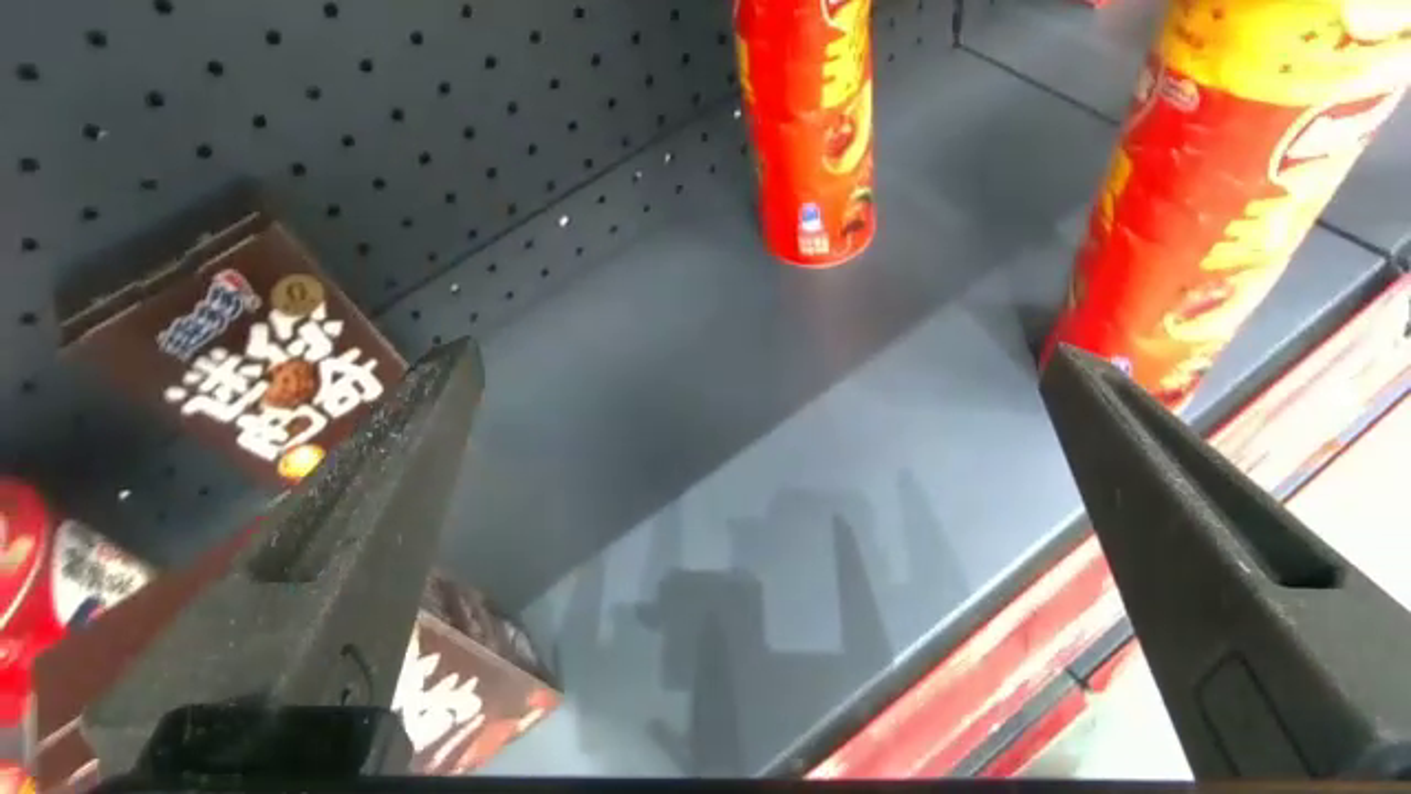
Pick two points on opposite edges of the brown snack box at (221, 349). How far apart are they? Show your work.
Real span ≈ 9.0 cm
Edges: (162, 409), (311, 259)
Span in the image = √((311 − 162)² + (409 − 259)²) = 211 px
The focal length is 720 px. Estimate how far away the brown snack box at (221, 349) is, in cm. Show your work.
Depth = focal length × real span ÷ span in the image = 720 × 9.0 ÷ 211 = 30.7 cm
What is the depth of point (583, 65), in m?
0.364
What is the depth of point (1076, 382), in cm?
11.7
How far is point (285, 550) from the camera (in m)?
0.080
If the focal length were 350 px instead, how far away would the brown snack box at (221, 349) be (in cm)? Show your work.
Depth = focal length × real span ÷ span in the image = 350 × 9.0 ÷ 211 = 14.9 cm
